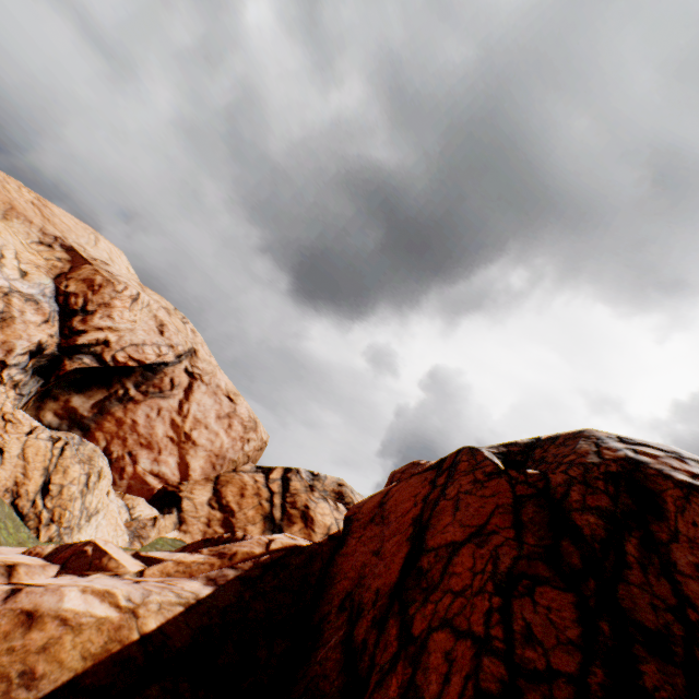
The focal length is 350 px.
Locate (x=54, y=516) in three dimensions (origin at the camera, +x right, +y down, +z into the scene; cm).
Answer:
(-1699, 958, 2009)

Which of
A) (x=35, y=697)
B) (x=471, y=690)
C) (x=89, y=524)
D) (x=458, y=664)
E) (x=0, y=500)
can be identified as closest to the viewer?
(x=471, y=690)

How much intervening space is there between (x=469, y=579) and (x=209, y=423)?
3617 cm

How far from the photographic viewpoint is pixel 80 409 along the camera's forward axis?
32.2 meters

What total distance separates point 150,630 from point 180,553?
859cm

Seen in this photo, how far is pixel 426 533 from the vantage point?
1049 cm

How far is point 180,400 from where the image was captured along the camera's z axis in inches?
1478

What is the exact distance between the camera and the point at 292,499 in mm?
37219

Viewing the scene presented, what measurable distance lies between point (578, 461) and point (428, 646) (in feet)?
21.6

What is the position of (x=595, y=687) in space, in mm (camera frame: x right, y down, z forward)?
(4132, 5671, 5863)

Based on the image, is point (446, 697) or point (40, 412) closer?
point (446, 697)

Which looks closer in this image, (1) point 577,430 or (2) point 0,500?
(1) point 577,430

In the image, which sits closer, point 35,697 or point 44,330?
point 35,697

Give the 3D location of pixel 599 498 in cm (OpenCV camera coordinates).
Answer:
(634, 379, 888)

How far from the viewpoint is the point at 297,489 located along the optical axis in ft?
126

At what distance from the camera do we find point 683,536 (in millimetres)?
8008

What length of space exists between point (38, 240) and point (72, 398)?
51.3 ft

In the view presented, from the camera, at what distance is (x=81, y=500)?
72.6ft

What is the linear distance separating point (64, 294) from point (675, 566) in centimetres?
4115

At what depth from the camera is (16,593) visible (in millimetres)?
8414

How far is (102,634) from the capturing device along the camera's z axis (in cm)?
838

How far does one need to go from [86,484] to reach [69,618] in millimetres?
18066

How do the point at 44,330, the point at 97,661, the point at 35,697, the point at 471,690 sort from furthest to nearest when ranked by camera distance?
the point at 44,330 > the point at 97,661 > the point at 35,697 > the point at 471,690
